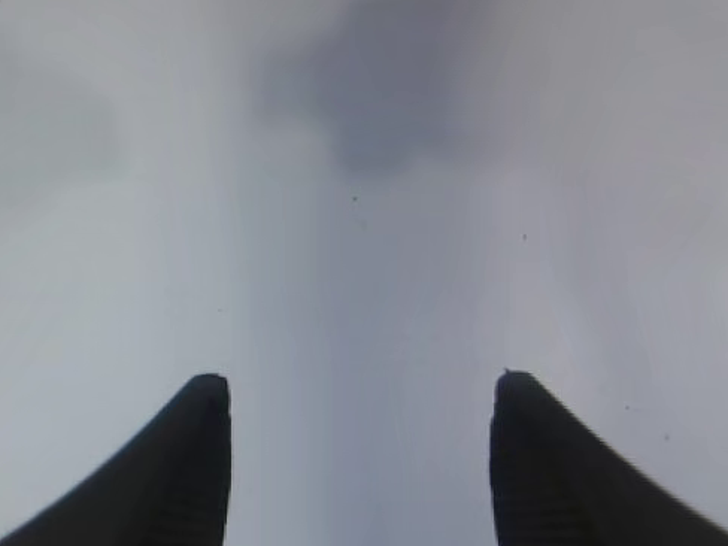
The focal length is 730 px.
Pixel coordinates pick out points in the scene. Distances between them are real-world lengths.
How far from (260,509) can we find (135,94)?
0.15 metres

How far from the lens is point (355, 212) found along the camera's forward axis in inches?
10.45

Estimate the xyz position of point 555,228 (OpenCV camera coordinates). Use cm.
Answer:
(7.4, -1.7, 28.4)

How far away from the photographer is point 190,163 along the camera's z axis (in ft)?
0.82

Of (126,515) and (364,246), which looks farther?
(364,246)

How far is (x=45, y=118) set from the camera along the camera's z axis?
0.24 m

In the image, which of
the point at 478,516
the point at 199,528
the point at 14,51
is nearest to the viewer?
the point at 199,528

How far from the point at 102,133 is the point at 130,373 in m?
0.08

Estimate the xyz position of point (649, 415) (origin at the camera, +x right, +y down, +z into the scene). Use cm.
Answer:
(11.5, 5.7, 30.3)

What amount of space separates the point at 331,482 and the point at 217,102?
144mm

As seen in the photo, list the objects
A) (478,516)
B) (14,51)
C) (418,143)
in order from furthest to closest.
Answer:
1. (478,516)
2. (418,143)
3. (14,51)

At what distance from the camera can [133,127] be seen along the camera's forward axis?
0.803ft

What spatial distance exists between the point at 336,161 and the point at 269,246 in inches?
1.53

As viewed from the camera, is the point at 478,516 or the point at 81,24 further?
the point at 478,516

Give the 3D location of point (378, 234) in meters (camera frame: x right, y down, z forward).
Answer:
(0.005, -0.014, 0.268)

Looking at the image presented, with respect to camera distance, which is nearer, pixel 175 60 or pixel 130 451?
pixel 130 451

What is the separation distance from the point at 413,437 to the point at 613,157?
132 mm

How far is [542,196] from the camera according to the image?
0.28 metres

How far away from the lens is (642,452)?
0.30 m

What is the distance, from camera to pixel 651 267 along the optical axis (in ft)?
0.97

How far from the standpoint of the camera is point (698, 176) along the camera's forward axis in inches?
11.62

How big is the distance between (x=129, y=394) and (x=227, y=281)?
0.168 ft

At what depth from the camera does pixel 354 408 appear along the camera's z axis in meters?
0.28
